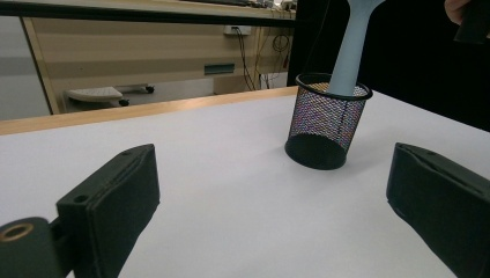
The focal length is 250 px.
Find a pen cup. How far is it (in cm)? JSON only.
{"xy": [327, 112], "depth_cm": 27.7}
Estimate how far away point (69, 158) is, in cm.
28.4
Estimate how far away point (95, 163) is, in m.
0.28
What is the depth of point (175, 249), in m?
0.20
